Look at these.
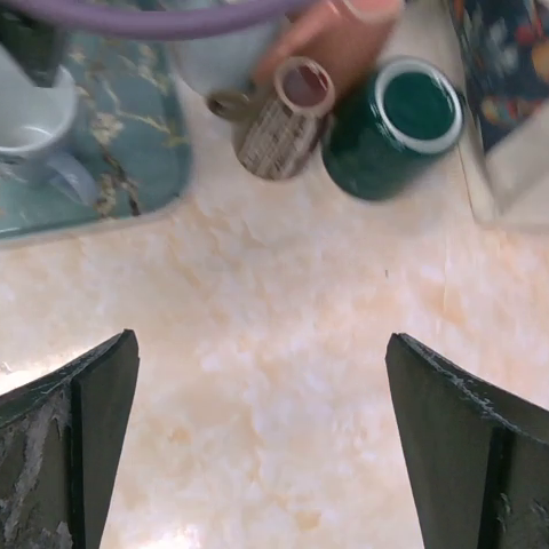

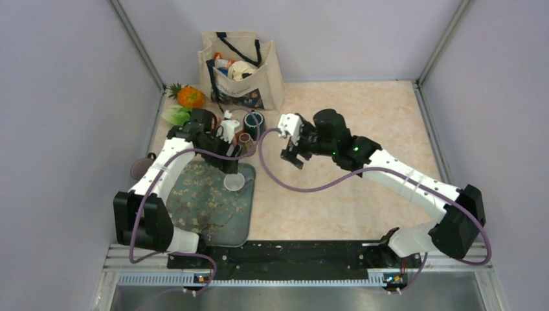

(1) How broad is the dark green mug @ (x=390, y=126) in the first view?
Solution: 7.5 centimeters or so.
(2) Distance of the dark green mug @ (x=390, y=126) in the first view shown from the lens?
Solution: Roughly 34.5 centimeters.
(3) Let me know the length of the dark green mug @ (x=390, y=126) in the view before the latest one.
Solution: I'd guess 11.3 centimeters.
